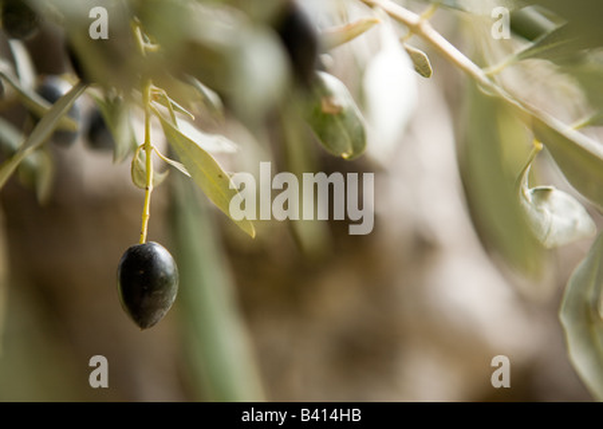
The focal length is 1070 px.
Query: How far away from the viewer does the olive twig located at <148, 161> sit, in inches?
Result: 9.3 inches.
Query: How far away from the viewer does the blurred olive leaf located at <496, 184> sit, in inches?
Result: 9.4 inches.
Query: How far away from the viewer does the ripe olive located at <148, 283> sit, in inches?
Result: 9.4 inches.
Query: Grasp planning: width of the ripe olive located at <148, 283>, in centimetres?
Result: 1.3 centimetres.
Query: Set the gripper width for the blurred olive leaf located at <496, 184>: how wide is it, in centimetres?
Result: 1.2 centimetres.
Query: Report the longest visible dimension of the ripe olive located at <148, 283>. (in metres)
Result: 0.019 metres.
